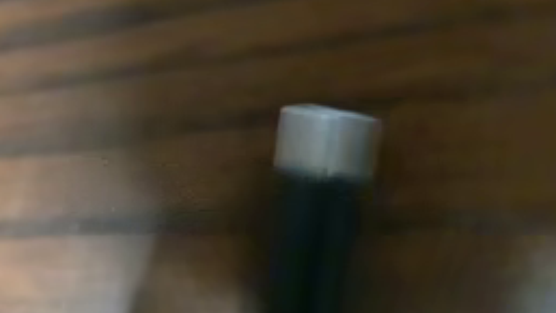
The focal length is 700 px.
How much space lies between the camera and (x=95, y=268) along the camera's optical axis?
3.71 inches

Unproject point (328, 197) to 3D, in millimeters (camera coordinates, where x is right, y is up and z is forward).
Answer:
(6, -5, 84)

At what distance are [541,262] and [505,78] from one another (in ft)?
0.07

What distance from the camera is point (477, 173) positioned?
0.270ft

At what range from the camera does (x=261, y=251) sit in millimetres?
89

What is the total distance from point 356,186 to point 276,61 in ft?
0.06

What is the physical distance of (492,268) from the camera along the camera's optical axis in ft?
0.28

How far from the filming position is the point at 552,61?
7.8 cm

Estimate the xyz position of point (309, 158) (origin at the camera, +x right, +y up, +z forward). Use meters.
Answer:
(0.003, 0.000, 0.083)

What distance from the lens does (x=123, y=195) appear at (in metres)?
0.09

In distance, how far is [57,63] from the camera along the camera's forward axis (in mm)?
87

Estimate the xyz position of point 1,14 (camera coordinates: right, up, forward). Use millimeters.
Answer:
(-35, 18, 86)

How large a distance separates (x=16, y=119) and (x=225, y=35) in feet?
0.10

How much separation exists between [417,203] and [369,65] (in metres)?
0.02

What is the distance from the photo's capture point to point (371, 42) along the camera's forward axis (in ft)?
0.26

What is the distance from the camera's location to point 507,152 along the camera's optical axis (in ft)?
0.27

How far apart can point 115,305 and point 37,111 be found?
0.03m
